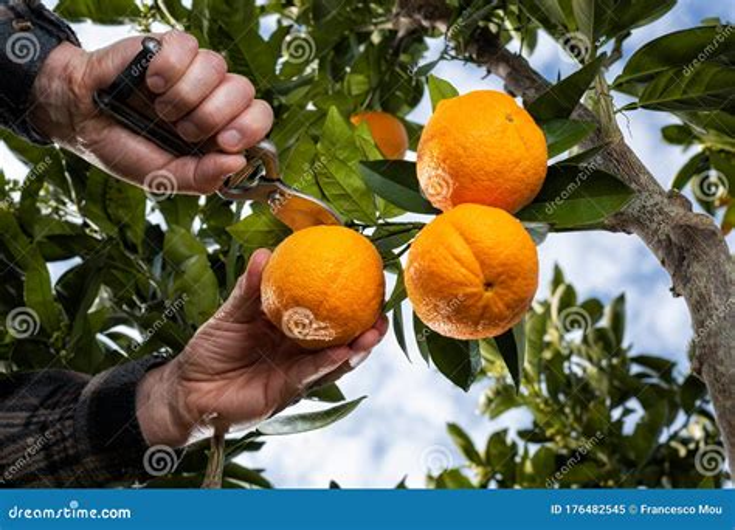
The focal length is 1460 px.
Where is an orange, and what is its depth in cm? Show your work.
Location: (472, 271)
Edges: (430, 327), (514, 217)
Size in the image = sqrt((514 - 430)^2 + (327 - 217)^2) = 138 px
Actual size: about 8.1 cm
Depth = focal length * actual size / size in the image = 1460 * 8.1 / 138 = 85.7 cm
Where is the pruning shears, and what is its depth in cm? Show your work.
Location: (238, 183)
Edges: (113, 84), (340, 223)
Size in the image = sqrt((340 - 113)^2 + (223 - 84)^2) = 266 px
Actual size: about 18.1 cm
Depth = focal length * actual size / size in the image = 1460 * 18.1 / 266 = 99.3 cm
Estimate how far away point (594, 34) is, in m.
1.02
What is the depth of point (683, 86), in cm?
101.1
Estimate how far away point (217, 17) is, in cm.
126.8
